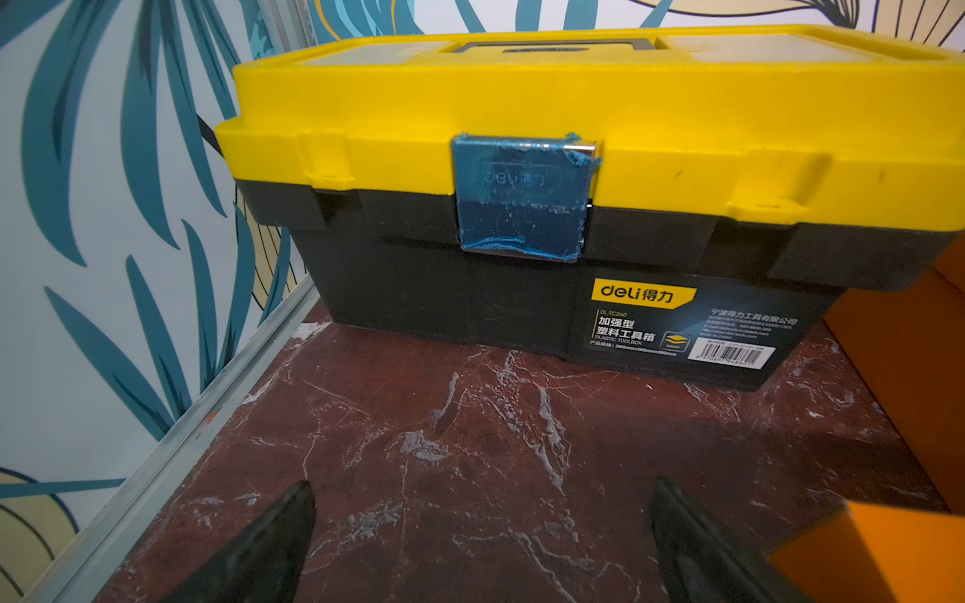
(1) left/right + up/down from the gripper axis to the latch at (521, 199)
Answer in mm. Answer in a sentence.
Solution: The in-plane displacement from the gripper axis to the latch at (521, 199) amounts to 19 mm right and 55 mm up.
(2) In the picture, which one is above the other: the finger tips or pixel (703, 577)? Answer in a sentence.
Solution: In the picture, the finger tips are above pixel (703, 577).
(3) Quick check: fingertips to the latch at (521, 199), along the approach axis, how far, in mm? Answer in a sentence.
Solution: The along-axis distance from the fingertips to the latch at (521, 199) works out to 104 mm.
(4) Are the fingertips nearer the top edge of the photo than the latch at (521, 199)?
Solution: No.
